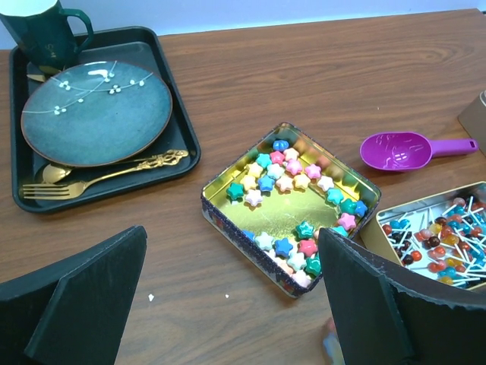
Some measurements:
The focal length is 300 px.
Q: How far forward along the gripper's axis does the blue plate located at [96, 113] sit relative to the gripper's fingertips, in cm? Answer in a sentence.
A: The fingertips would draw level with the blue plate after a forward move of 30.7 centimeters.
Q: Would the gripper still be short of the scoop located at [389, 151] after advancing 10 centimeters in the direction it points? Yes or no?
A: yes
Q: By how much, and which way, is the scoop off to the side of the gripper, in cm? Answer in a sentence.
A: In the left-right direction, the scoop is displaced from the claw by 22.7 centimeters right.
